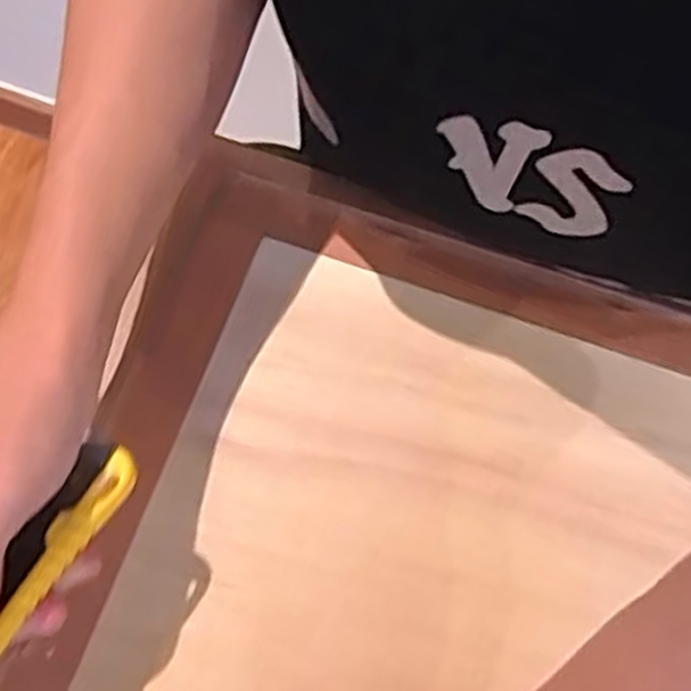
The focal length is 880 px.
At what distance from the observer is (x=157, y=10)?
12.61 inches

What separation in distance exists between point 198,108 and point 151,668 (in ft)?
0.708

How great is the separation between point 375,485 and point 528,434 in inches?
2.98

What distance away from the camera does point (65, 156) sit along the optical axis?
307mm

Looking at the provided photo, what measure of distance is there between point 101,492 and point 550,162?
0.639 feet

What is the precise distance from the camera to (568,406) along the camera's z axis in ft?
1.381

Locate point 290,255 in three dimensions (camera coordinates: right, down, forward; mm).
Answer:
(-28, -44, 434)

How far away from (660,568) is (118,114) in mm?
280

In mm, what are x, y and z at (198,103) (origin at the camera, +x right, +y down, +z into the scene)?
(-56, -92, 334)

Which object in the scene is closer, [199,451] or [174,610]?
[174,610]

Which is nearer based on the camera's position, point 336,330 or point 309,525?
point 309,525

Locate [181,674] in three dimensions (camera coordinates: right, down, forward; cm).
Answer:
(-6.3, 12.7, 33.1)

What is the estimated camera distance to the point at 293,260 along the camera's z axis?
432 millimetres

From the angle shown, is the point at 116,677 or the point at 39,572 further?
the point at 116,677

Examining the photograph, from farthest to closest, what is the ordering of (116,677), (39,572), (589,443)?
(589,443) > (116,677) > (39,572)

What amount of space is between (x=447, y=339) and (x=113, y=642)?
0.674 feet

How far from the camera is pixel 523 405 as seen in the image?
1.371 ft

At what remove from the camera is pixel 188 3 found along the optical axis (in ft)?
1.076

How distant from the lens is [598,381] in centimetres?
43.1

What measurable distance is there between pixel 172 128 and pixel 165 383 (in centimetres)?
11.8

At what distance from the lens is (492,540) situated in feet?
1.244

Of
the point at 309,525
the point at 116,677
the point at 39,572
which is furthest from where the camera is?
the point at 309,525

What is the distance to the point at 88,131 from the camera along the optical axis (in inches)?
12.18
